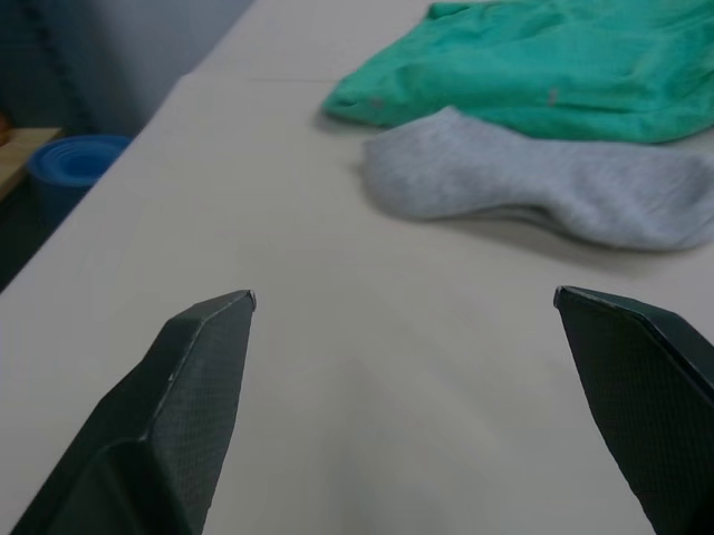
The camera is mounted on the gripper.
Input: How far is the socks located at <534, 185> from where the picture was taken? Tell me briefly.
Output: I'd estimate 22.9 centimetres.
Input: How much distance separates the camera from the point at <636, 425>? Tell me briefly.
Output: Around 7.2 centimetres.
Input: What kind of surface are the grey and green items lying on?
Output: A smooth, pale tabletop
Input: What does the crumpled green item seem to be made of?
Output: Thin, soft fabric
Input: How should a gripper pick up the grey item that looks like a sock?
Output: Pinch a raised fold from above and lift it gently, since it is limp and will sag.
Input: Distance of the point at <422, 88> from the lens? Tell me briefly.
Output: Looks like 29.3 centimetres.
